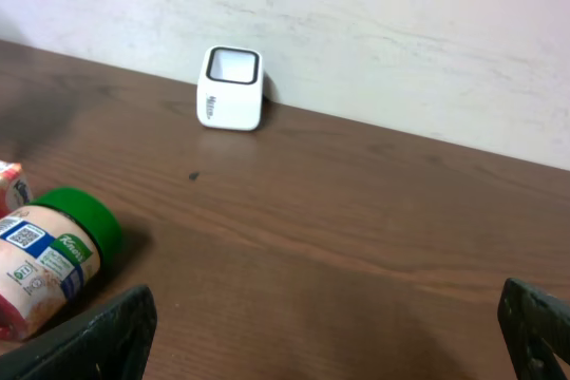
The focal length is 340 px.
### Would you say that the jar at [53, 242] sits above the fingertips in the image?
yes

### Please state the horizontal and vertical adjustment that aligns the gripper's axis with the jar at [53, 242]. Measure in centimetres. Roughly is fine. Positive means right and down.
(-17, 5)

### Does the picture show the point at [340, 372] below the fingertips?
yes

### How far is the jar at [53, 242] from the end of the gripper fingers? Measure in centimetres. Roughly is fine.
20

